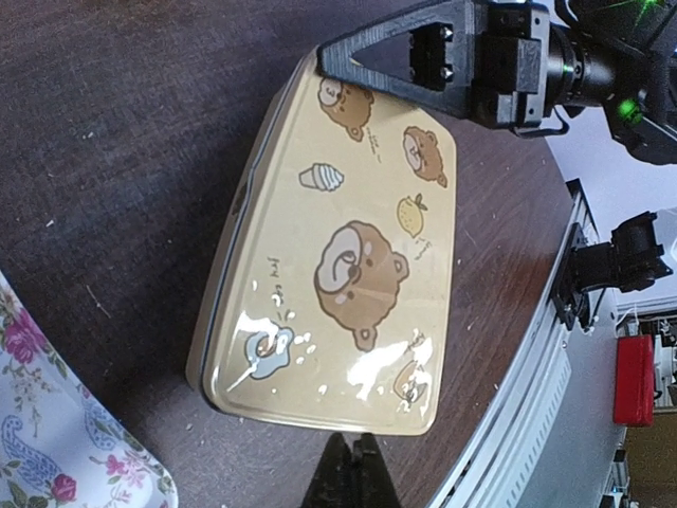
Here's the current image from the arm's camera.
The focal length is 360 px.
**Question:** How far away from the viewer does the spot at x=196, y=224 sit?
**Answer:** 16.6 cm

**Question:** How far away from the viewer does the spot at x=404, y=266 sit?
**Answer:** 17.4 cm

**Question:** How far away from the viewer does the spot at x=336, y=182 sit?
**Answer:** 15.8 cm

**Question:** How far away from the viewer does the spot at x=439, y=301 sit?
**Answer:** 18.4 cm

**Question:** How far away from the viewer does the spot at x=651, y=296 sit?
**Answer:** 54.2 cm

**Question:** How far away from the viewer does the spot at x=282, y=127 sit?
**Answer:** 14.6 cm

